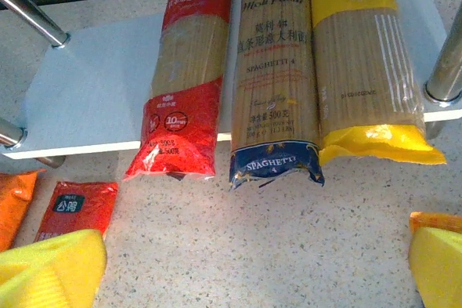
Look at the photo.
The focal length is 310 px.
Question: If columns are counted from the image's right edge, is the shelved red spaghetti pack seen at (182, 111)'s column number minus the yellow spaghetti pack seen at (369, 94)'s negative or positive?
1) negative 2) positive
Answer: 2

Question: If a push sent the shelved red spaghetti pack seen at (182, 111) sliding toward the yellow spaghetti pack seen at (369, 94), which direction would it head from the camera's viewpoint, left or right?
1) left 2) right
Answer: 2

